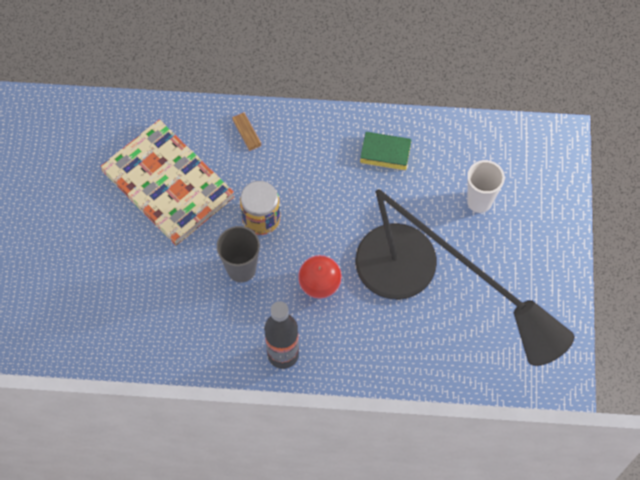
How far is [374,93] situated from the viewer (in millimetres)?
3641

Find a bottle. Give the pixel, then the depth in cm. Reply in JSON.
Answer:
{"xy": [281, 337], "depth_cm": 224.2}

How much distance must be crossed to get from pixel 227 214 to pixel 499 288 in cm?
61.4

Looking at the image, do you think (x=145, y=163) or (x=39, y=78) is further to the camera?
(x=39, y=78)

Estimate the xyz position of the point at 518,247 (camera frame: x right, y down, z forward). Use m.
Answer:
(0.383, 0.014, 2.482)

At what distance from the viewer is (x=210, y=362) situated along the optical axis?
2.387m

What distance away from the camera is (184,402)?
1.945 m

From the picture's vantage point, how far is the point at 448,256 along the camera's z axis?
2.474 meters

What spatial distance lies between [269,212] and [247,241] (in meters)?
0.068

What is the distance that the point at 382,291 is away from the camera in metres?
2.425

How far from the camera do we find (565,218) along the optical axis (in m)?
2.507

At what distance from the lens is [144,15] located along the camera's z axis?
3.748 m

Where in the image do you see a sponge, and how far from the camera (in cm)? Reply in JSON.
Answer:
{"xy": [385, 150], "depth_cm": 253.9}

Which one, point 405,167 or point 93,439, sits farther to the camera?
point 405,167

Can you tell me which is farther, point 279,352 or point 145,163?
point 145,163

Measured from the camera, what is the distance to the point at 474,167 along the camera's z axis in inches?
96.00

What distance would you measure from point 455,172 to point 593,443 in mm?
726

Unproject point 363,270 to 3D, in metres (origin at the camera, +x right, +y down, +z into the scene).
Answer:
(0.083, 0.058, 2.443)

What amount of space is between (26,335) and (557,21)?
6.539ft
